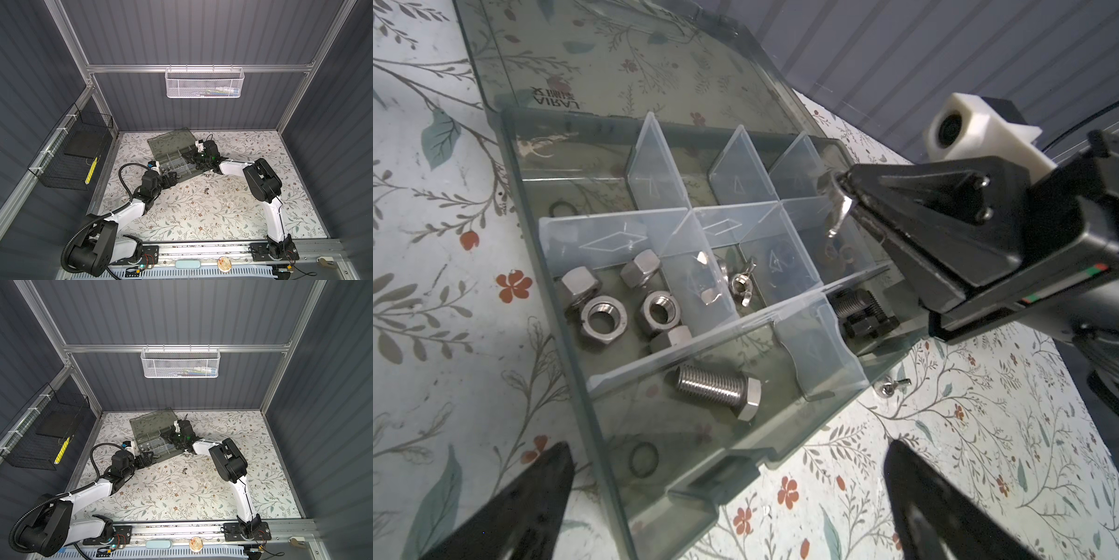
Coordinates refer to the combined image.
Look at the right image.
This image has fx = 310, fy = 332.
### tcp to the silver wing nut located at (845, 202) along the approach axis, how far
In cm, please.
9.3cm

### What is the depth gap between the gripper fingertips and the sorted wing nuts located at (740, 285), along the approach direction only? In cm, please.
15.2cm

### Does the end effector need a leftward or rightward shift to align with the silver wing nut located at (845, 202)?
Right

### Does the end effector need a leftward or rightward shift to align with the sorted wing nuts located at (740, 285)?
Right

